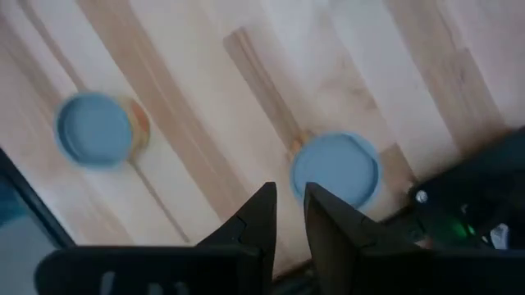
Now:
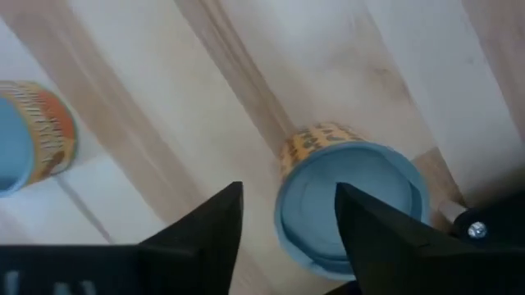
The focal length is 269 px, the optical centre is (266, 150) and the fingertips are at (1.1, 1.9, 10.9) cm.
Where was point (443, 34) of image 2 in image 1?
[397, 69]
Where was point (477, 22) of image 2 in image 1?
[418, 63]
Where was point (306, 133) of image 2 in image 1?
[308, 133]
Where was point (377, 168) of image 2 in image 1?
[351, 148]
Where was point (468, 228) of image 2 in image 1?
[416, 194]
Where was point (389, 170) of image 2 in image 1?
[358, 149]
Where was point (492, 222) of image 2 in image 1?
[431, 190]
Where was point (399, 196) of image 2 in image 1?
[364, 170]
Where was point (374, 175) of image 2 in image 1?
[349, 153]
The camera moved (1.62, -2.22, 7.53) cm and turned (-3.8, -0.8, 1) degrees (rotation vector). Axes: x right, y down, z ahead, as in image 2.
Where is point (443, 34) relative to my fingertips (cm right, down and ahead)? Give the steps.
Match in image 1: (397, 69)
Lens distortion: small
With the camera's turn undone = (397, 69) rotated by (3.8, 0.8, -1) degrees = (403, 46)
Parallax in x = 403 - 443 = -40 px
Pixels from centre = 403 - 266 = 137 px
Depth = (focal length · move right - pixels from centre · move ahead) / parallax = (269 · 1.62 - 137 · 7.53) / (-40) = (435.78 - 1031.61) / (-40) = -595.83 / (-40) = 14.9 cm
Right of the camera ≈ 10.0 cm
Down from the camera ≈ -6.5 cm
From the fingertips = (right, down, depth) - fingertips = (10.0, -6.5, 14.9) - (1.1, 1.9, 10.9) = (8.9, -8.4, 4.0) cm
Would the fingertips close on that exact spot? no
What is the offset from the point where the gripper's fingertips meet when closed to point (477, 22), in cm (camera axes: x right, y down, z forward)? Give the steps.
Match in image 1: (418, 63)
Lens distortion: small
With the camera's turn undone = (418, 63) rotated by (3.8, 0.8, -1) degrees = (425, 39)
Parallax in x = 425 - 477 = -52 px
Pixels from centre = 425 - 266 = 159 px
Depth = (focal length · move right - pixels from centre · move ahead) / parallax = (269 · 1.62 - 159 · 7.53) / (-52) = (435.78 - 1197.27) / (-52) = -761.49 / (-52) = 14.6 cm
Right of the camera ≈ 11.6 cm
Down from the camera ≈ -7.1 cm
From the fingertips = (right, down, depth) - fingertips = (11.6, -7.1, 14.6) - (1.1, 1.9, 10.9) = (10.5, -9.0, 3.7) cm
Would the fingertips close on that exact spot? no
